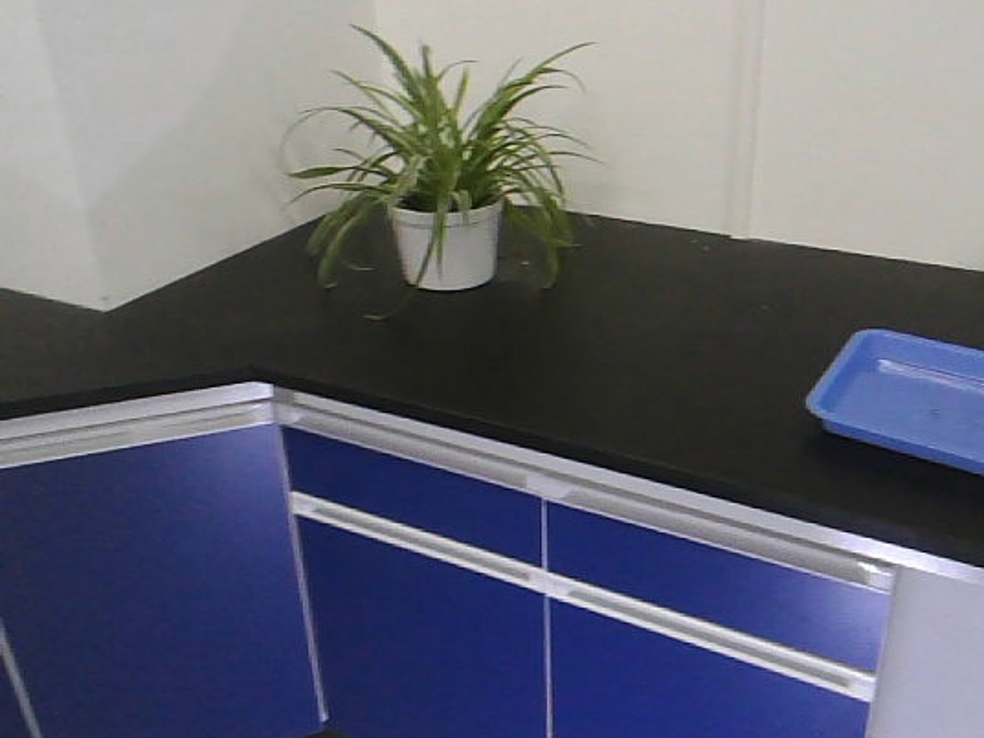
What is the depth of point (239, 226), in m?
1.55
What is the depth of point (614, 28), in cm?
149.2
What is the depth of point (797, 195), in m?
1.47
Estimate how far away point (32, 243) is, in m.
1.19
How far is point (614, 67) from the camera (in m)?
1.52
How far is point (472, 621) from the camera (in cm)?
114.5
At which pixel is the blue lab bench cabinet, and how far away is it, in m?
(186, 577), 1.250 m
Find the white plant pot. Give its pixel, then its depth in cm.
(461, 243), 149.5 cm
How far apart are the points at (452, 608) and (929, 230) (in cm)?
93.6
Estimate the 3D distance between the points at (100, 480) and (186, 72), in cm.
64.6
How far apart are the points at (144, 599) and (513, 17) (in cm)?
107.9
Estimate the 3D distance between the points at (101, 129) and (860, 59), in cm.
110.8
